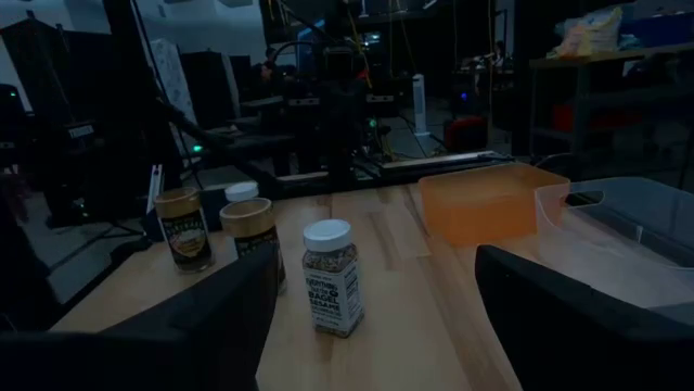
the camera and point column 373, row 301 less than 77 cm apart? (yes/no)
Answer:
yes
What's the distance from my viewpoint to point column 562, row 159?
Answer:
Approximately 66.7 cm.
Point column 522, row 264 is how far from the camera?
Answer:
Its depth is about 8.9 cm.
